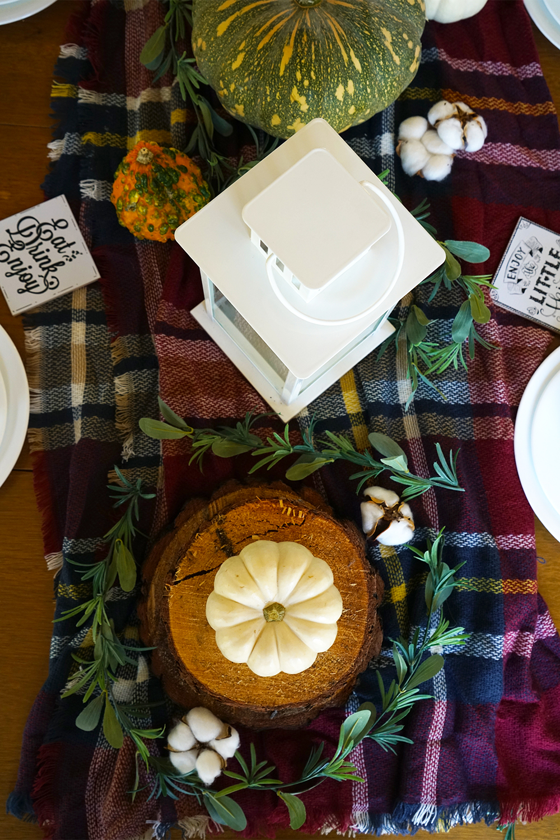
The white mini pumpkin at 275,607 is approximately 12.8 centimetres in width.
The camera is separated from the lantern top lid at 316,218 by 69.5 centimetres.
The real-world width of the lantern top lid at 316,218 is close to 10.3 centimetres.
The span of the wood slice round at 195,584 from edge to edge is 25.4 centimetres.
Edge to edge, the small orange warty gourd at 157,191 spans 9.9 centimetres.
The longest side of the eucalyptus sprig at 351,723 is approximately 37.0 centimetres.
